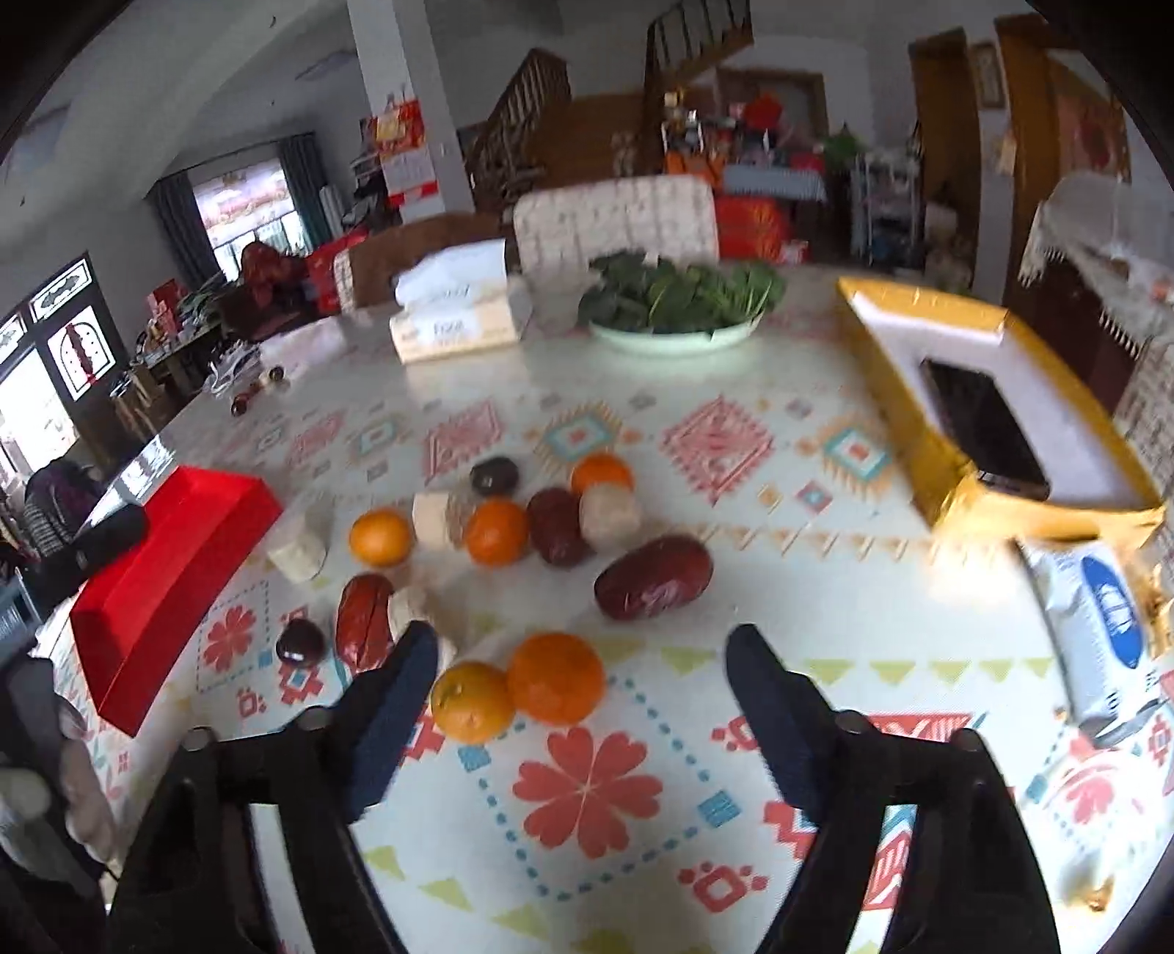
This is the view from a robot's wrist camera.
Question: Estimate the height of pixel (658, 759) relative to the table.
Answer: 0.0 cm

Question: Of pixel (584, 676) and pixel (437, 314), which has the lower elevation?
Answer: pixel (584, 676)

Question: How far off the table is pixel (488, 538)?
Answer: 2.6 cm

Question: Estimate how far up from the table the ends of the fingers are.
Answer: 5.9 cm

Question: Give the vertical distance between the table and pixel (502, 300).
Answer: 5.0 cm

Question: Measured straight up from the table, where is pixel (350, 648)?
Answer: 1.9 cm

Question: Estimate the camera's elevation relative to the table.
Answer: 17.4 cm

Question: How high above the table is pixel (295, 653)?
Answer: 2.0 cm

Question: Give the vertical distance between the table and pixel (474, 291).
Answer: 5.9 cm

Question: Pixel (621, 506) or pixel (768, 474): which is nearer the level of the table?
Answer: pixel (768, 474)

